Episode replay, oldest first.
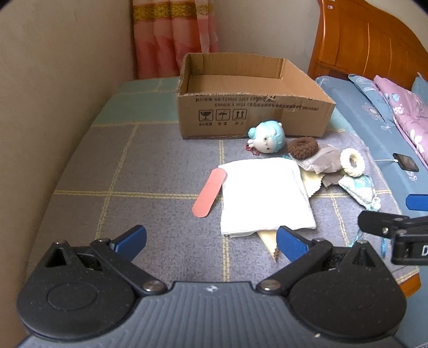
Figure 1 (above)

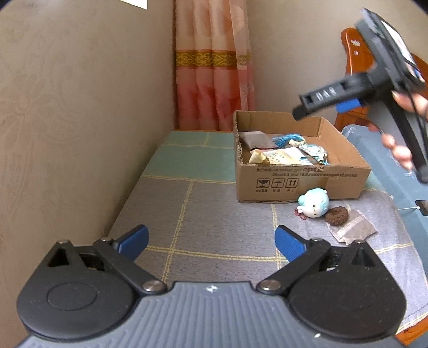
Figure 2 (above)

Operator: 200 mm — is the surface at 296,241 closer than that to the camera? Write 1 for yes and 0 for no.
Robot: 1
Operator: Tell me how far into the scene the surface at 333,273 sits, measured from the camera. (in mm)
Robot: 59 mm
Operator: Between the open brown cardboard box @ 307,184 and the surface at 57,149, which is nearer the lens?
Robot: the surface at 57,149
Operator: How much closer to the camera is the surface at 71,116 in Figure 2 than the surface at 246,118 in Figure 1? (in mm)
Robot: 84 mm
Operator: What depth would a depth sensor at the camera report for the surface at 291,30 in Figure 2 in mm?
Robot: 818 mm
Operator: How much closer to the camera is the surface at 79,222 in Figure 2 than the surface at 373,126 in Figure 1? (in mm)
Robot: 377 mm
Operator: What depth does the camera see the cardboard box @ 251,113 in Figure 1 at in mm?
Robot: 272 mm
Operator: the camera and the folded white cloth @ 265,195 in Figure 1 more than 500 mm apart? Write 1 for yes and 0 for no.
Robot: 0
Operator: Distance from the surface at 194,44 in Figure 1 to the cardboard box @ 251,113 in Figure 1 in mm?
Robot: 552 mm
